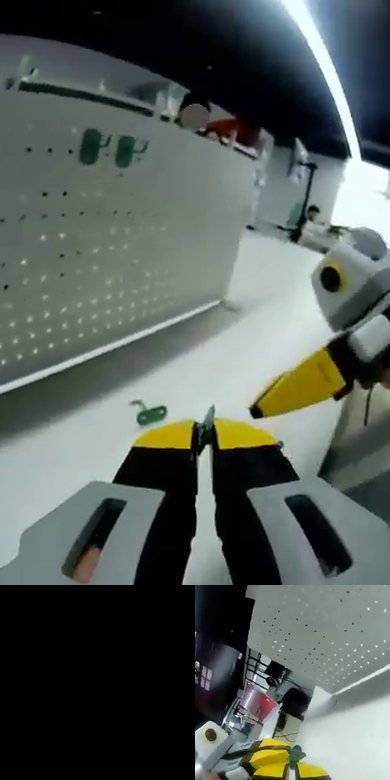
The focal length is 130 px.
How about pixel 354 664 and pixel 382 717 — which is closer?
pixel 382 717

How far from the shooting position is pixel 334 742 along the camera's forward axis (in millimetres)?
328

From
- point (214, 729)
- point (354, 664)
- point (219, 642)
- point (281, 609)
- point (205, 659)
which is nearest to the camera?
point (214, 729)

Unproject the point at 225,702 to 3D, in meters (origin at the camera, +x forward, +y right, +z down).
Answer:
(0.735, -0.422, 0.113)

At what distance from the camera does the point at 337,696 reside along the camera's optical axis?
0.461m

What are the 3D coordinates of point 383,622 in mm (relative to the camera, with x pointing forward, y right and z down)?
(198, 186, -135)

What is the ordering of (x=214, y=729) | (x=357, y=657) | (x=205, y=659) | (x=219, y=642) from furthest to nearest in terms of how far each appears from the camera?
1. (x=205, y=659)
2. (x=219, y=642)
3. (x=357, y=657)
4. (x=214, y=729)

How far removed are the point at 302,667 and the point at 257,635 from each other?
7.14 inches

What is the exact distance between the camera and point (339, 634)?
27.7 centimetres

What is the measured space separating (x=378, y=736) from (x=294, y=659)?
0.320 metres

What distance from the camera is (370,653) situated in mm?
277

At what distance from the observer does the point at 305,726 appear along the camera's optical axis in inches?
22.16

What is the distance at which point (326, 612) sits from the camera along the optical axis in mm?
244

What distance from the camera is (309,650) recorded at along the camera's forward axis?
0.355 meters

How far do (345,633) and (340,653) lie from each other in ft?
0.205

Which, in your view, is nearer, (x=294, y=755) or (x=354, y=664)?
(x=294, y=755)

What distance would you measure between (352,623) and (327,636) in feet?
0.231

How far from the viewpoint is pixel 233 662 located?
0.607 m

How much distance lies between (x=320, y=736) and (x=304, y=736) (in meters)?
0.121

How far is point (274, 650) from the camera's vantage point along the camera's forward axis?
0.405m

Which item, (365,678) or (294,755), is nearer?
(294,755)

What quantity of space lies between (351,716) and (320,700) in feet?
0.821

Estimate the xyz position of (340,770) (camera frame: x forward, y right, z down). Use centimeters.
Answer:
(24.1, 11.7, 20.3)
